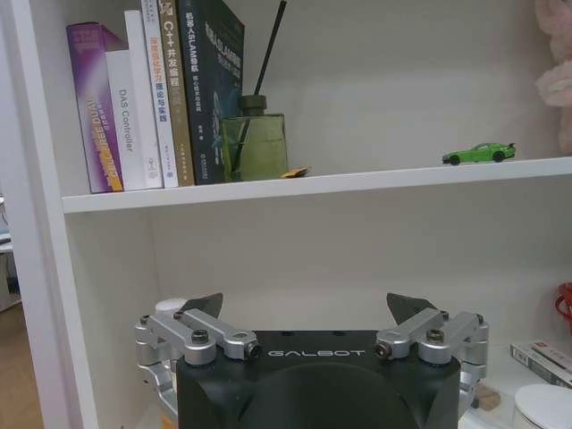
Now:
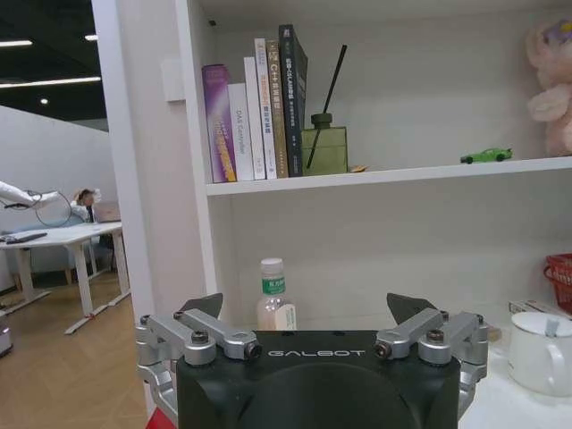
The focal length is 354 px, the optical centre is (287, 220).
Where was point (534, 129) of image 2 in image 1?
[544, 119]
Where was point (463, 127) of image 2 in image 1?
[450, 117]
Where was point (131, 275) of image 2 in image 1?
[25, 308]
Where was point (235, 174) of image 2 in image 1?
[121, 181]
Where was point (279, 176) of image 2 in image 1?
[181, 183]
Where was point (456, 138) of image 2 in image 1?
[441, 132]
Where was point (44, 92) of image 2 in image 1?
hidden
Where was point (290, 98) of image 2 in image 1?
[194, 71]
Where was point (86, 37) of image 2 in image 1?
hidden
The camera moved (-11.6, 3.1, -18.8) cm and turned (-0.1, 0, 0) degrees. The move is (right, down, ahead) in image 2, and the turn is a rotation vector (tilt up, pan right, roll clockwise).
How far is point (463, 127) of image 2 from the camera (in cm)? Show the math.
Same point in image 1: (450, 117)
Lens distortion: small
Without the rotation = (450, 117) rotated by (0.1, 0, 0) degrees = (450, 116)
Disparity in x = 450 - 463 = -13 px
Pixels from centre = 450 - 287 = 163 px
Depth = (focal length * move right - pixels from centre * move ahead) / disparity = (354 * (-11.6) - 163 * (-18.8)) / (-13) = (-4106.4 - (-3064.4)) / (-13) = -1042 / (-13) = 80.2 cm
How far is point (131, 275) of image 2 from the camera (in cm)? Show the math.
Same point in image 1: (25, 308)
Lens distortion: small
Without the rotation = (25, 308) rotated by (0.1, 0, 0) degrees = (25, 307)
Disparity in x = 25 - 131 = -106 px
Pixels from centre = 25 - 287 = -262 px
Depth = (focal length * move right - pixels from centre * move ahead) / disparity = (354 * (-11.6) - (-262) * (-18.8)) / (-106) = (-4106.4 - 4925.6) / (-106) = -9032 / (-106) = 85.2 cm
